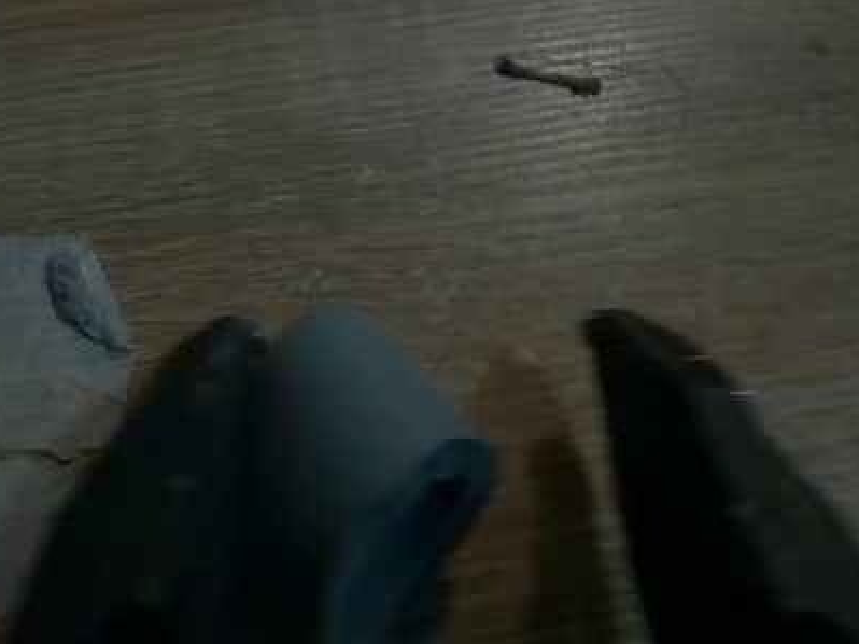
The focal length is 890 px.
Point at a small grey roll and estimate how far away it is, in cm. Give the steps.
Position in the image: (373, 474)
Edges: (253, 479), (482, 501)
Size in the image = sqrt((482 - 253)^2 + (501 - 479)^2) = 230 px
Real size: about 2.3 cm
Distance from the camera = focal length * real size / size in the image = 890 * 2.3 / 230 = 8.9 cm
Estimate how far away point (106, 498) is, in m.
0.074
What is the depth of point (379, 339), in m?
0.096
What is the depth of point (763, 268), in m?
0.124
